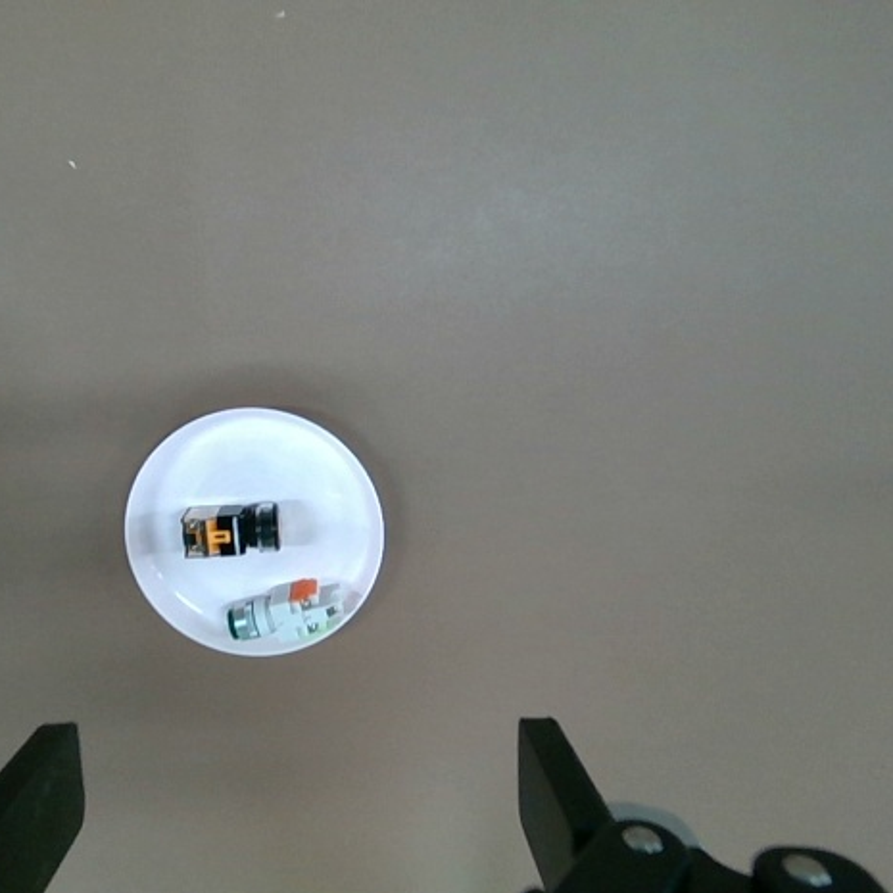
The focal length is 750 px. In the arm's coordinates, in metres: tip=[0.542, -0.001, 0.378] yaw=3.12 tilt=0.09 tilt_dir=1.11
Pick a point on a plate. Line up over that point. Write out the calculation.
Plate: at (248, 456)
Spot straight below the gripper: (347, 446)
Offset right in the image ≈ -0.071 m
Offset up in the image ≈ -0.009 m
Image right, in the arm's axes = (cos(yaw), sin(yaw)) = (cos(3.12), sin(3.12)) = (-1.000, 0.022)
Image up, in the arm's axes = (-sin(yaw), cos(yaw)) = (-0.022, -1.000)
Move = offset right · image right + offset up · image up = -0.071 · (-1.000, 0.022) + (-0.009) · (-0.022, -1.000) = (0.071, 0.007) m
Goal = tip + move = (0.542, -0.001) + (0.071, 0.007) = (0.613, 0.006) m
Distance to move = √(0.071² + 0.007²) = 0.071 m
Lined up before the move (within 0.02 m)? 0.071 ≥ 0.02, so no
